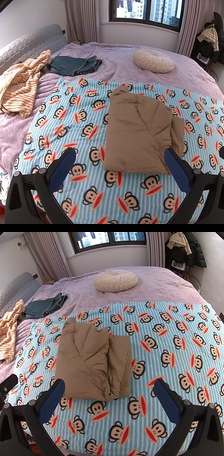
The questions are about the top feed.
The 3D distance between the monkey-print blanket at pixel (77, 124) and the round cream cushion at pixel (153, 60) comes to 717 millimeters.
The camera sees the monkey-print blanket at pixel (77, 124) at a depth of 500 millimeters.
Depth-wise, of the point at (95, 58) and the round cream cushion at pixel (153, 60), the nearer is the round cream cushion at pixel (153, 60).
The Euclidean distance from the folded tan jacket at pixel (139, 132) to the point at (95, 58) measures 815 millimeters.
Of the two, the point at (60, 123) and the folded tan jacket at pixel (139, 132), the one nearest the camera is the folded tan jacket at pixel (139, 132).
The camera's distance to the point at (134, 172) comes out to 286 millimeters.
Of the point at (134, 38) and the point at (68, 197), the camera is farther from the point at (134, 38).
